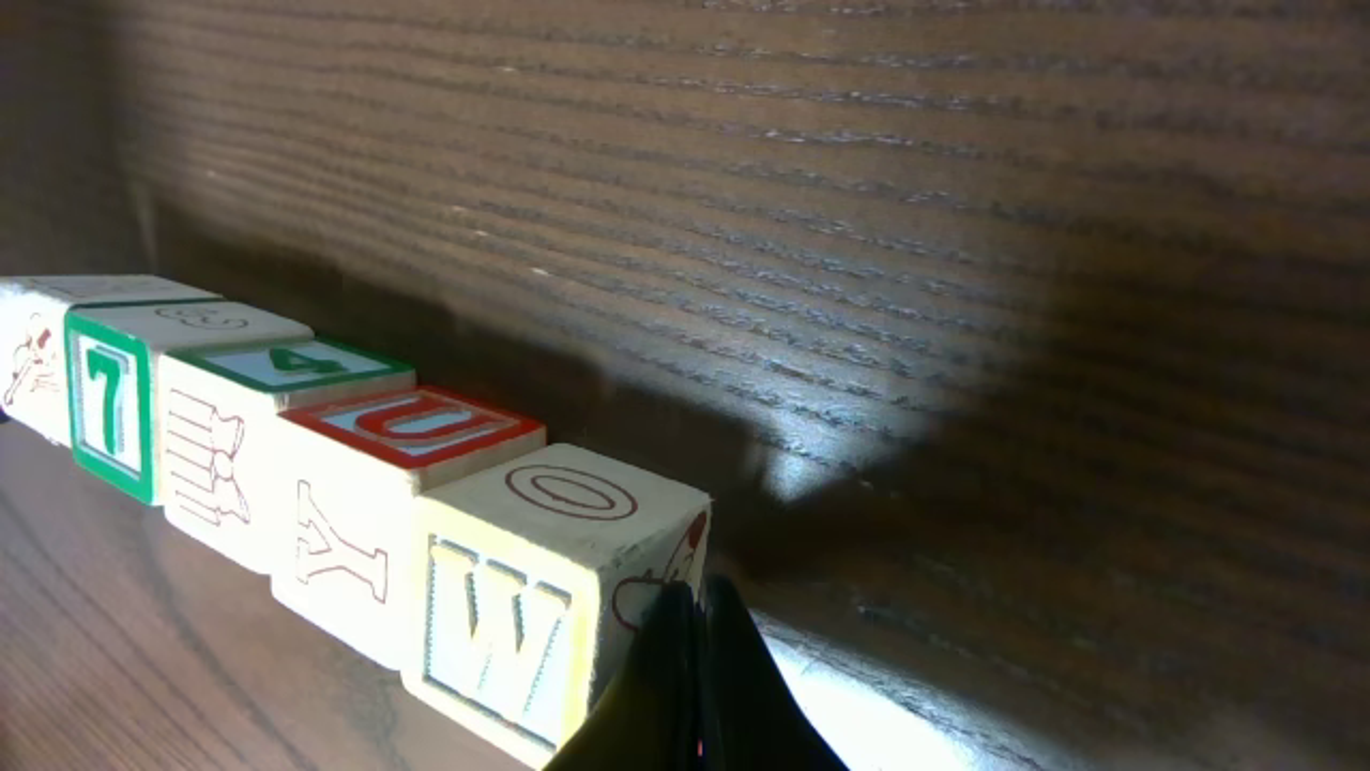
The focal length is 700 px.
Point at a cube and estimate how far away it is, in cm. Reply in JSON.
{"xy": [553, 538], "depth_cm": 8.3}
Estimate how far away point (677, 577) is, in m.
0.093
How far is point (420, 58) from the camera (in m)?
0.115
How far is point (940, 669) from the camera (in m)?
0.090
